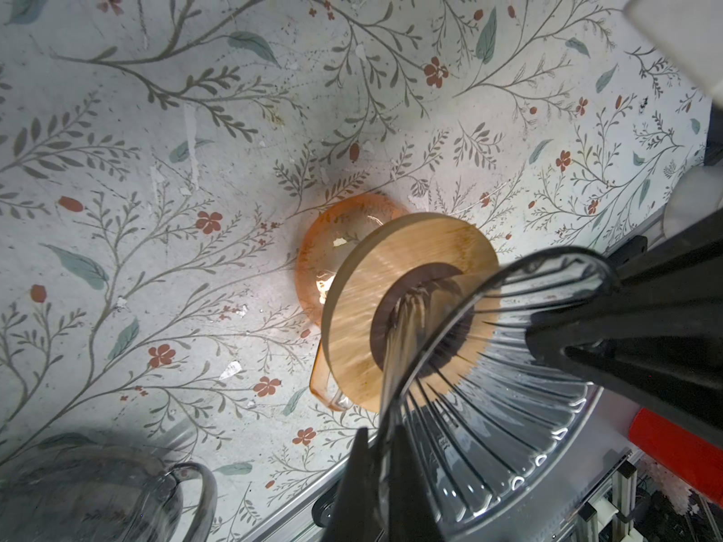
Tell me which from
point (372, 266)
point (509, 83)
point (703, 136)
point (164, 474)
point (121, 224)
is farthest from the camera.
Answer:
point (703, 136)

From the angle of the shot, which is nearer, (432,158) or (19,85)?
(19,85)

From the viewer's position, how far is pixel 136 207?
17.7cm

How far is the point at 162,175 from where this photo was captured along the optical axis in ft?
0.580

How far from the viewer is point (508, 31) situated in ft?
0.738

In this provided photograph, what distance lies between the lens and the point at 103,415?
0.669 feet

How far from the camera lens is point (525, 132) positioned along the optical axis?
10.21 inches

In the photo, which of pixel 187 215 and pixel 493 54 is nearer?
pixel 187 215

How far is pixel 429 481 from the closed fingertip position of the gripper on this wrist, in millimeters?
48

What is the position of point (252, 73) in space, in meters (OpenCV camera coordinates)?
(-0.061, -0.105, 0.177)

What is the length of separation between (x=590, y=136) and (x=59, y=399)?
0.462m

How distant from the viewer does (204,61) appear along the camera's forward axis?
168mm

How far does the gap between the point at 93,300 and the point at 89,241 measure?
0.106 feet

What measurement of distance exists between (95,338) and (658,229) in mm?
598

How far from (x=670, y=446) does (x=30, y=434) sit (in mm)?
815

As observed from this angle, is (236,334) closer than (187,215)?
No

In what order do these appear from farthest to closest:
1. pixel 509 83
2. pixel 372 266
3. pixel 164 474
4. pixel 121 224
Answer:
pixel 509 83, pixel 164 474, pixel 121 224, pixel 372 266

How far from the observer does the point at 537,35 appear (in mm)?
235

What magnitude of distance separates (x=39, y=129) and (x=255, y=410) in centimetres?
20.1

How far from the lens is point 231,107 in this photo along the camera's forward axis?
0.178 meters

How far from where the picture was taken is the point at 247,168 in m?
0.191

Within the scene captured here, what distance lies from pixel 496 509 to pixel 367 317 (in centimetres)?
9.4

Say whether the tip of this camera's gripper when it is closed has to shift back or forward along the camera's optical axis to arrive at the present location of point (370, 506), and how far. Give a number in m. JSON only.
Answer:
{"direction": "back", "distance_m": 0.025}

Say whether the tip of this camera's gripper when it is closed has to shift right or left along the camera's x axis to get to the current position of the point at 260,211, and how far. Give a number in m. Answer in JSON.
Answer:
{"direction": "left", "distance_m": 0.069}

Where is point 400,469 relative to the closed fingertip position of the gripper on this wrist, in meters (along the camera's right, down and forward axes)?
(0.005, -0.005, -0.019)

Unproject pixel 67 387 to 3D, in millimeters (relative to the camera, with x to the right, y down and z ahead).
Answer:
(-174, 65, 191)

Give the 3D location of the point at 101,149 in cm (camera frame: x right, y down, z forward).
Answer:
(-13.2, -5.8, 16.4)
